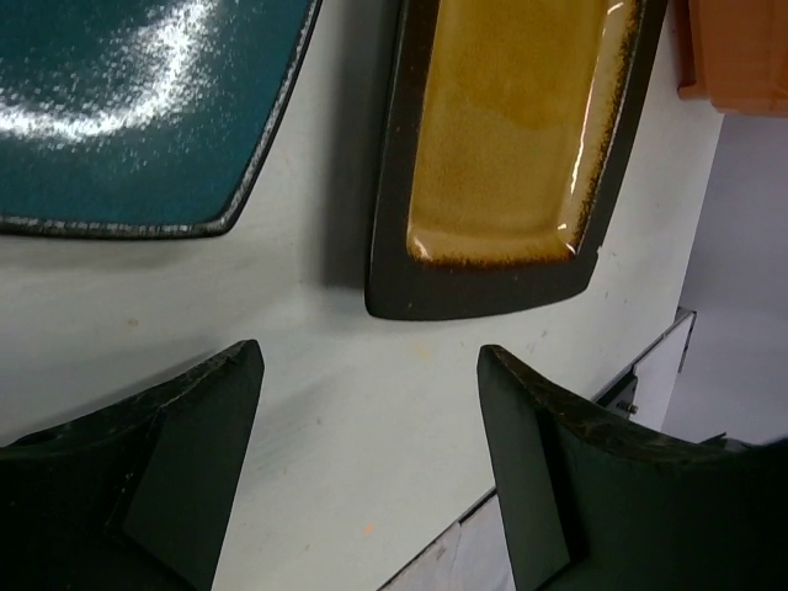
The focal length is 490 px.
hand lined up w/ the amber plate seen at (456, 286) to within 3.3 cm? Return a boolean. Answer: false
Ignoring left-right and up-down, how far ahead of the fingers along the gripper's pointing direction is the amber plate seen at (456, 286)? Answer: Roughly 52 mm.
